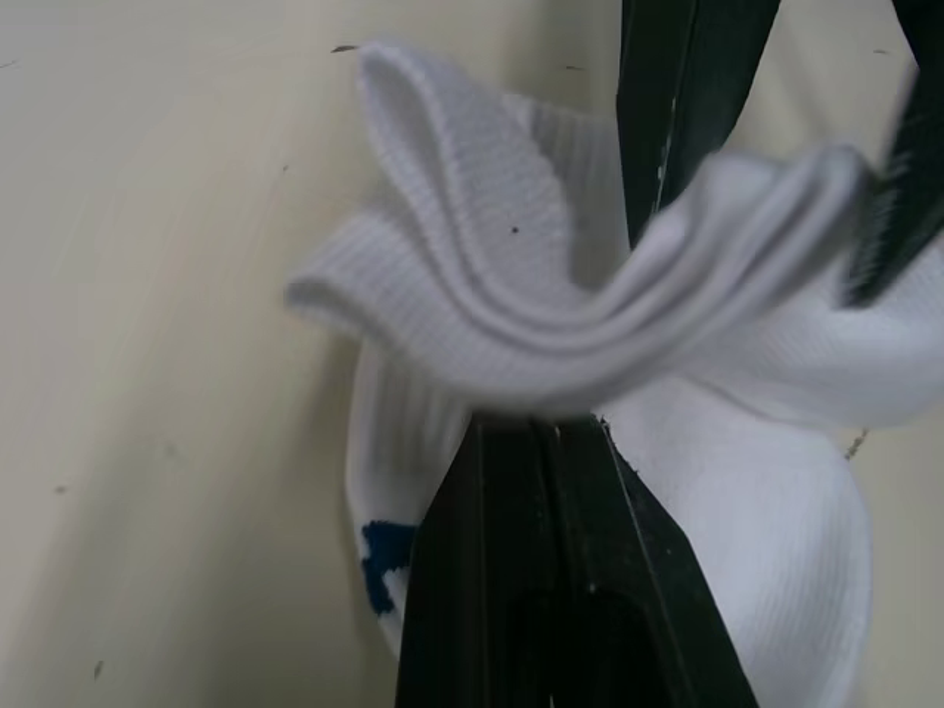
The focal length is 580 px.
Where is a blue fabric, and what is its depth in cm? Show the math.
Position in the image: (388, 539)
Endpoints: (373, 608), (390, 523)
Size in pixels = √((390 - 373)² + (608 - 523)²) = 87 px
True size ≈ 1.4 cm
Depth = focal length × true size / size in pixels = 580 × 1.4 / 87 = 9.3 cm
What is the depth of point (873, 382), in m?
0.10
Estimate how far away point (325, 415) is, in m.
0.11
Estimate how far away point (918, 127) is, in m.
0.06
